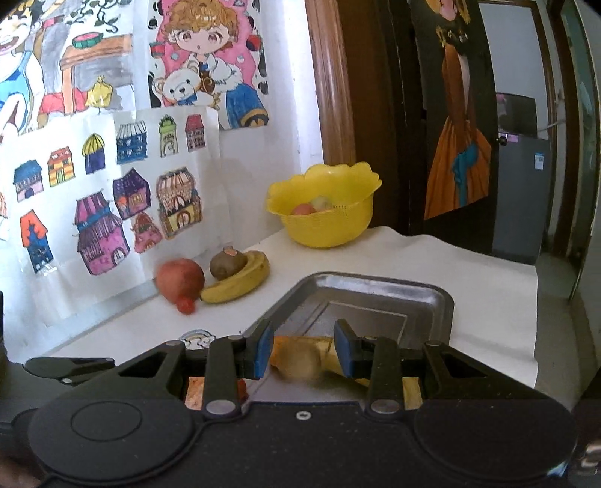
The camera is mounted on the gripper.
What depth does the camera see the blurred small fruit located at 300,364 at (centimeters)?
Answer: Depth: 25.1 cm.
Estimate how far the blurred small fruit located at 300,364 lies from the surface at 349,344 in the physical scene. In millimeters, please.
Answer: They're about 166 mm apart.
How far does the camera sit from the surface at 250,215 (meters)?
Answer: The camera is 0.543 m from the surface at 250,215.
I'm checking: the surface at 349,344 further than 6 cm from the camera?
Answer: Yes.
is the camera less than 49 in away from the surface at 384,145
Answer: Yes.
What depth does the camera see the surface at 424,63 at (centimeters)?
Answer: It's about 64.2 cm away.
